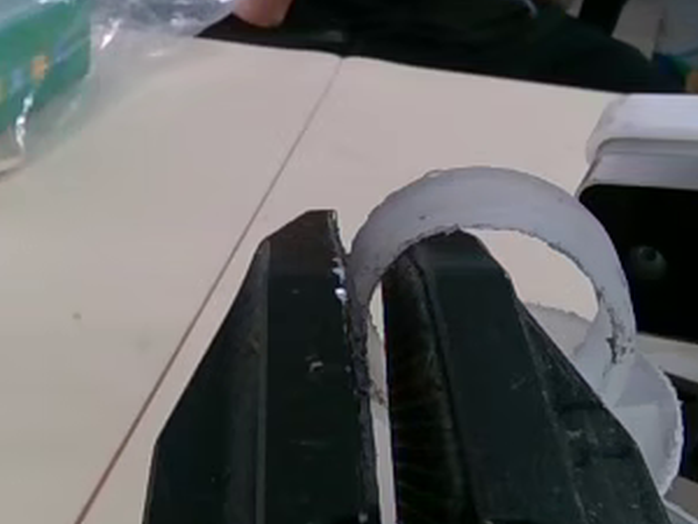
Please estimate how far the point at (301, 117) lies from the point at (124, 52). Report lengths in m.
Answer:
0.146 meters
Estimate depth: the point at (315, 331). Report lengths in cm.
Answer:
7.4 centimeters
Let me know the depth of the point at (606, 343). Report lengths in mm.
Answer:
94 millimeters
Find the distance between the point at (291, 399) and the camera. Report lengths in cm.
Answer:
6.7 centimeters
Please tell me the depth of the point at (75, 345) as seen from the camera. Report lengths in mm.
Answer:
414 millimeters
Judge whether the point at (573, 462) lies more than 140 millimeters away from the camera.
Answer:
no
